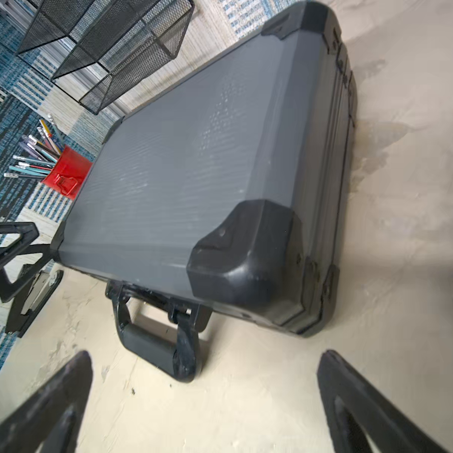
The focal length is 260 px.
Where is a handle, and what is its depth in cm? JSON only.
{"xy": [173, 357], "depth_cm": 22.1}
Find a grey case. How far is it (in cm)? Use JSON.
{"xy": [206, 216], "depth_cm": 15.1}
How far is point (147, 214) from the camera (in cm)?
20.0
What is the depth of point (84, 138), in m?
0.733
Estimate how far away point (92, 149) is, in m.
0.750
